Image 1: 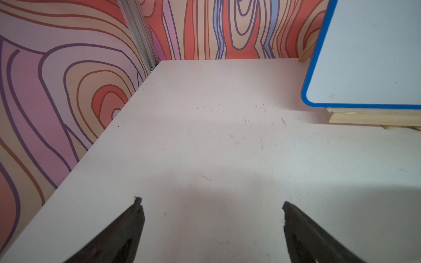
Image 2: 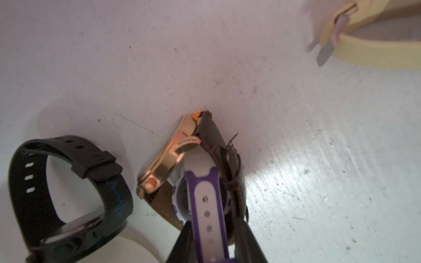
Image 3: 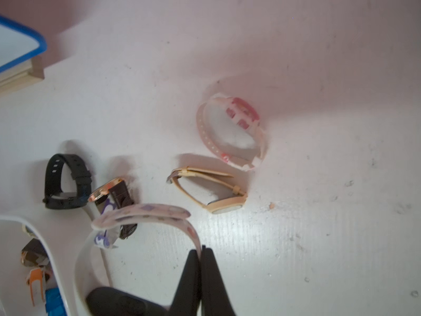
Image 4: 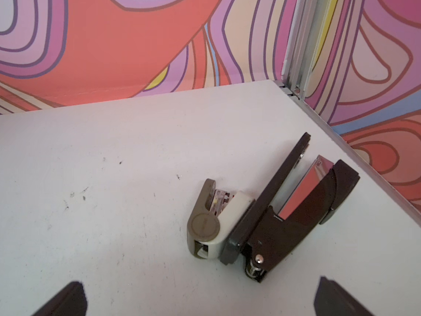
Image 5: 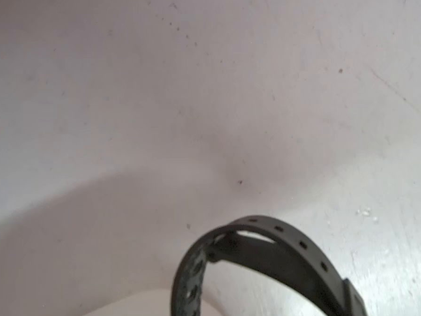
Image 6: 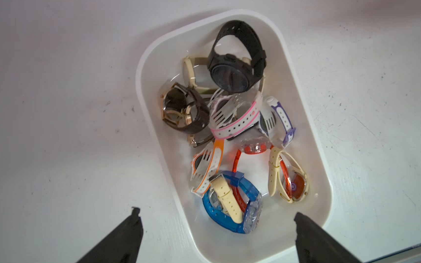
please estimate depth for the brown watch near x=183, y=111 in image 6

20.4 cm

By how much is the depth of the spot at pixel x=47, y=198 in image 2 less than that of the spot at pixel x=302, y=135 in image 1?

8.4 cm

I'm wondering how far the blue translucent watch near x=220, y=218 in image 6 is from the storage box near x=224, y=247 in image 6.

3.0 cm

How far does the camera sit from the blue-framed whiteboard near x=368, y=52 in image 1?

15.0 cm

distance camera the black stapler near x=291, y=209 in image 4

22.1 cm

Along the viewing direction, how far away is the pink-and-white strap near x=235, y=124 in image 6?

17.5 cm

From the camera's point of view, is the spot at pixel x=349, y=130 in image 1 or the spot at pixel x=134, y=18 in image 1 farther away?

The spot at pixel x=134, y=18 in image 1

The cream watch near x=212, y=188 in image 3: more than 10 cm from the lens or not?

Yes

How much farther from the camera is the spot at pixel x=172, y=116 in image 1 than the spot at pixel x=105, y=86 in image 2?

16.2 cm

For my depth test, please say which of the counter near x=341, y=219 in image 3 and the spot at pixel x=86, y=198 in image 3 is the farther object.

The spot at pixel x=86, y=198 in image 3

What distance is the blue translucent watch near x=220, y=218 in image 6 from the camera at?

20.9 cm

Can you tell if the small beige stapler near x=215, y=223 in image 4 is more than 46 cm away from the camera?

No

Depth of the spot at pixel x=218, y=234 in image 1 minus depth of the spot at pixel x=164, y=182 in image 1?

-4.2 cm

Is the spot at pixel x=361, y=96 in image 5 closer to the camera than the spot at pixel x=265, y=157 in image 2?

No

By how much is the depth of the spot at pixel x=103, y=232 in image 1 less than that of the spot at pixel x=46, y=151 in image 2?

3.4 cm

